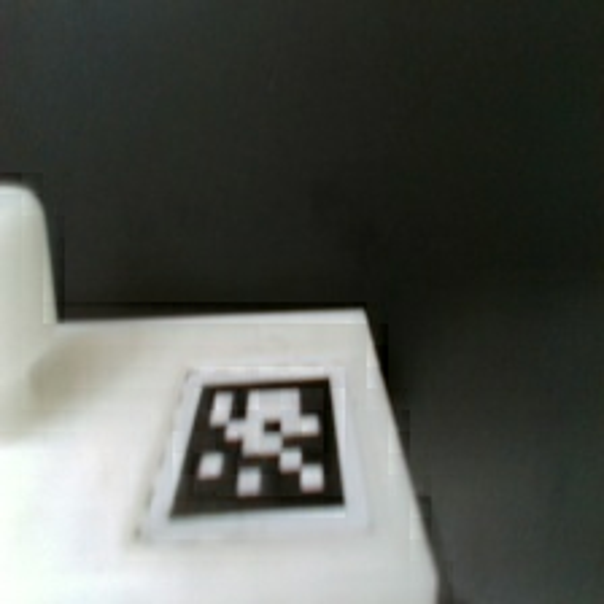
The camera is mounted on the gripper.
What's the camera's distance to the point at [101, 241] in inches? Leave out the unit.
3.4
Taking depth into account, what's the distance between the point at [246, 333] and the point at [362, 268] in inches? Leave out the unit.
1.0
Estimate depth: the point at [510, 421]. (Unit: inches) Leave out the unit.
3.7
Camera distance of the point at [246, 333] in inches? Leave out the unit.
3.2
